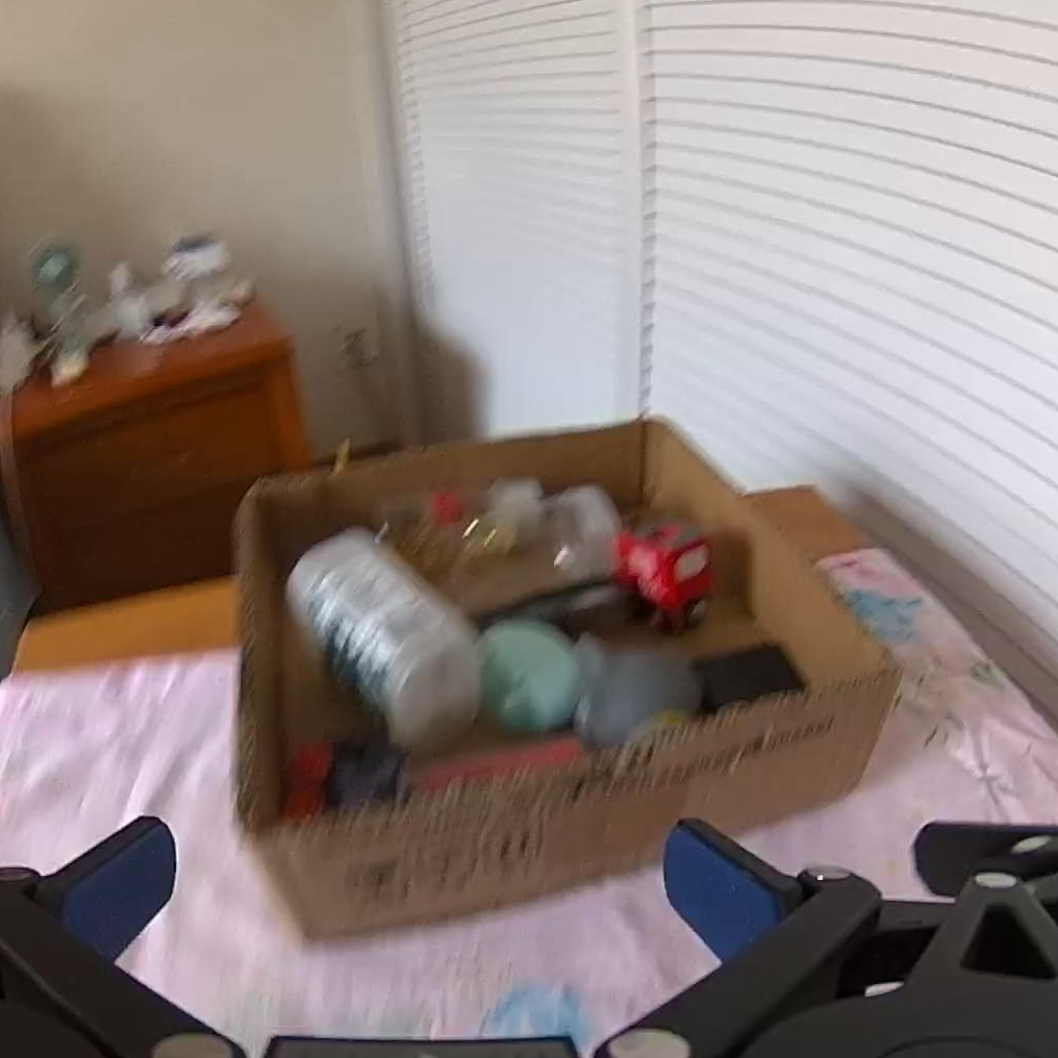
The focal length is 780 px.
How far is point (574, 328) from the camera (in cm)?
95.6
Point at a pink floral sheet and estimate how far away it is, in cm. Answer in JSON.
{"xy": [91, 749], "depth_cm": 38.0}
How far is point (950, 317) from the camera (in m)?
0.410
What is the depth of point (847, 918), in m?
0.079
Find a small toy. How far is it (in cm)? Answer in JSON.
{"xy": [663, 560], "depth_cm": 34.6}
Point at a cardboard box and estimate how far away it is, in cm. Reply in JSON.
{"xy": [467, 847], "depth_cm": 25.9}
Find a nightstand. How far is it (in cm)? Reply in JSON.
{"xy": [130, 467], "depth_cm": 107.7}
